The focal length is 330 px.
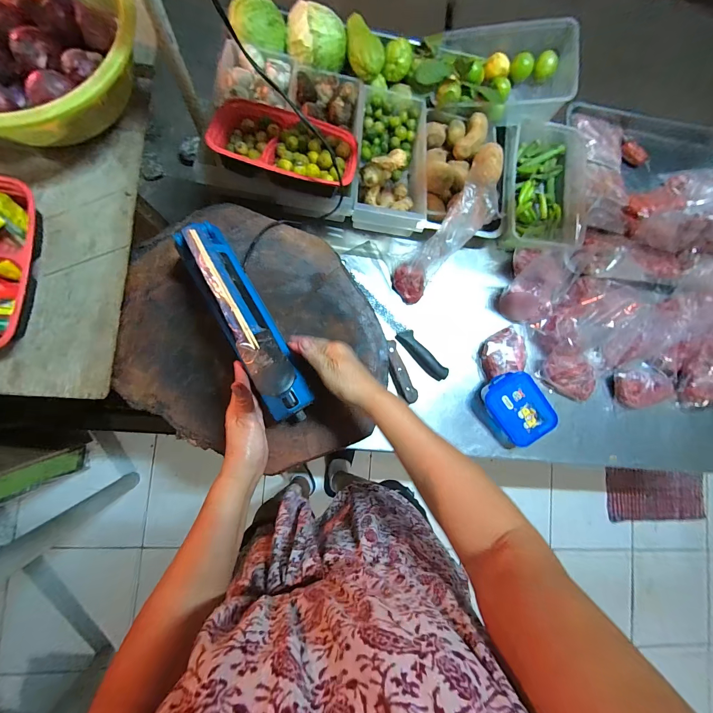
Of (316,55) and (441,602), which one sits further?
(316,55)

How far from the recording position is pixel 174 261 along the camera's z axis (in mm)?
507

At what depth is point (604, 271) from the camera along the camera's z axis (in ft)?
2.164

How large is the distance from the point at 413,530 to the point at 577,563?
1359 millimetres

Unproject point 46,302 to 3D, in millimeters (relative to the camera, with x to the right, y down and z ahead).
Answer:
(-414, -72, 440)

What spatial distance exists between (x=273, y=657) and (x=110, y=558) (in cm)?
140.0

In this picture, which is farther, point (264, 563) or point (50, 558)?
point (50, 558)

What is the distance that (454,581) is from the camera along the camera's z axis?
0.451 metres

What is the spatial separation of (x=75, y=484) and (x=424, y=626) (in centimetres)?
132.4

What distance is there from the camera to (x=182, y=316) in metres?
0.511

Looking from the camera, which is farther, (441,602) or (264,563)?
(264,563)

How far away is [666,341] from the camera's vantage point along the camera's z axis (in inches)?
27.00

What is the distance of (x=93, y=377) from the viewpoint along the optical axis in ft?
1.430

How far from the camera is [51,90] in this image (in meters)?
0.373

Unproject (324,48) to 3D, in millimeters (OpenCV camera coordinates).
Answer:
(-57, -551, 588)

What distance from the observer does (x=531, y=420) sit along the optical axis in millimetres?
634

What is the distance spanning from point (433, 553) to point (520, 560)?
0.701 feet

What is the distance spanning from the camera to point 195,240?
40.2 cm

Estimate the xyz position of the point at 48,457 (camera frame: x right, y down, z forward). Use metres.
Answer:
(-0.892, 0.293, 0.953)

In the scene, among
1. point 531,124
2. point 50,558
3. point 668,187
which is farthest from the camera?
point 50,558

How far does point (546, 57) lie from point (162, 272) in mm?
816

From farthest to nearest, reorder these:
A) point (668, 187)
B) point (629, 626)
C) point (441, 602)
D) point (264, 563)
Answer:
point (629, 626) → point (668, 187) → point (264, 563) → point (441, 602)

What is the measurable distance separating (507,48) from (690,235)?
548 mm
